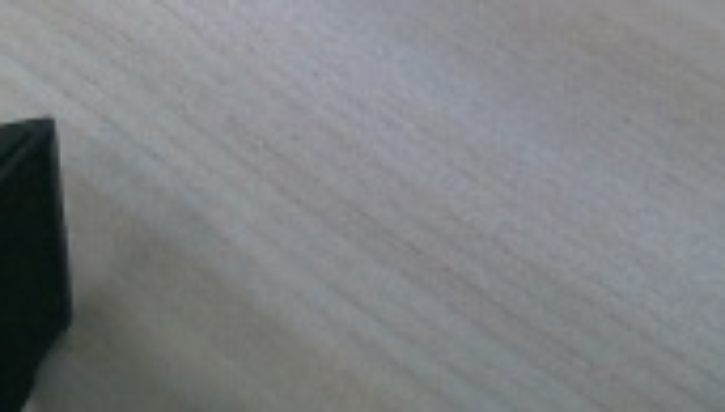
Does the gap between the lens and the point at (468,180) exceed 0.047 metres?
yes

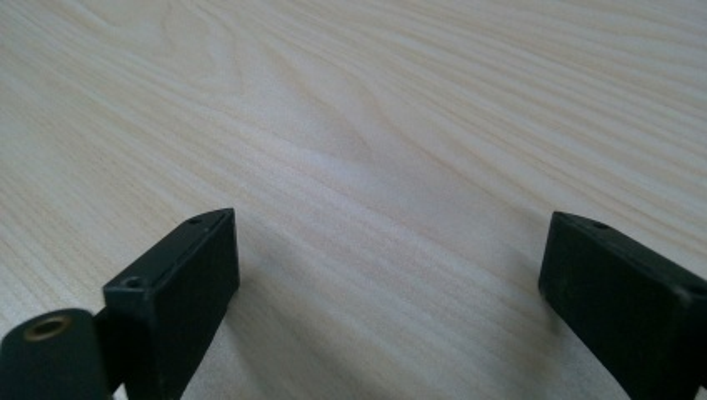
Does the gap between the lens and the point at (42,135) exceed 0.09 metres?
yes

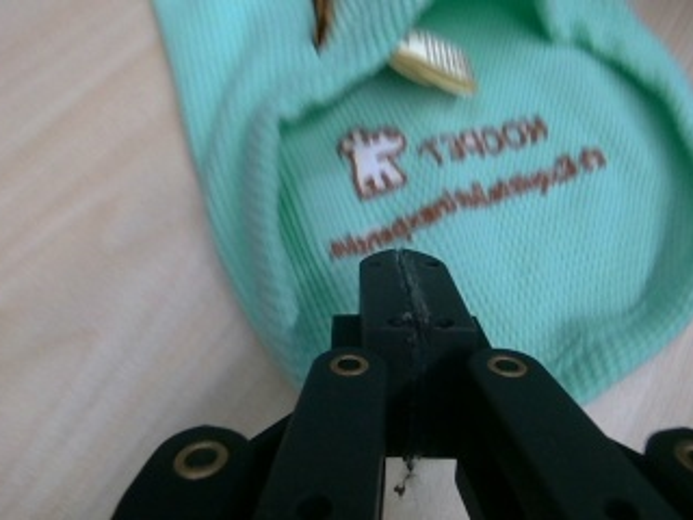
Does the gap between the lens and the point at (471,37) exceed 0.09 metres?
yes

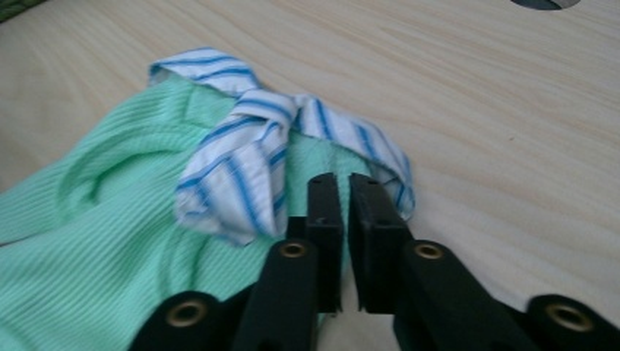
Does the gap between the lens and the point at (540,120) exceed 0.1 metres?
yes

